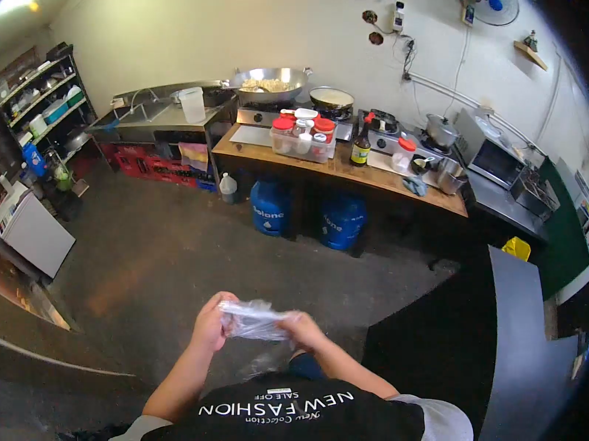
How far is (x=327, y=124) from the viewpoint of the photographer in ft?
3.498

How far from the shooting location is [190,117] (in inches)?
53.13

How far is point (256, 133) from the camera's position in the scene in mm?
1235

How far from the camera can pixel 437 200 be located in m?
1.032

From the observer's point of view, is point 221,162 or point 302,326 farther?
point 221,162

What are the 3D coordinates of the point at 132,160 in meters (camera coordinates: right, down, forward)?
(-1.741, -0.678, 1.938)

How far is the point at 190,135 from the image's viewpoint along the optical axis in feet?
4.974

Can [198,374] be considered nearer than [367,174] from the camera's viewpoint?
Yes

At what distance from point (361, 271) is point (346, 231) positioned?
0.940 ft

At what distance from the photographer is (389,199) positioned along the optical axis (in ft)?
4.596

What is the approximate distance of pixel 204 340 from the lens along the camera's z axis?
1.109 ft

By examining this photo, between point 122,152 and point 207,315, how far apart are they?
96.57 inches

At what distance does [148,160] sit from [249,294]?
5.370 ft

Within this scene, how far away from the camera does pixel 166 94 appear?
172.4cm

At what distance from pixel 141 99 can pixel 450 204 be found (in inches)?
114.78

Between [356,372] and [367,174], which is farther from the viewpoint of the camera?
[367,174]

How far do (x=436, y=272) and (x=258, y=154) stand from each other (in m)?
1.325

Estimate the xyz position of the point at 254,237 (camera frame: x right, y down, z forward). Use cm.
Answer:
(-31.1, 13.6, 174.4)

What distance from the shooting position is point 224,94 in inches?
59.92

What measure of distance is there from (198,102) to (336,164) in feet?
3.371

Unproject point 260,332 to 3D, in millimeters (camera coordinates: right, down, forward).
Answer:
(-62, 220, 404)

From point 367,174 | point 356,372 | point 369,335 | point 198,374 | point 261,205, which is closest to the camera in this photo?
point 198,374

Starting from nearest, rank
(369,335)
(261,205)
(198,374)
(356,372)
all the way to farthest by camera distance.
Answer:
(198,374) → (356,372) → (369,335) → (261,205)
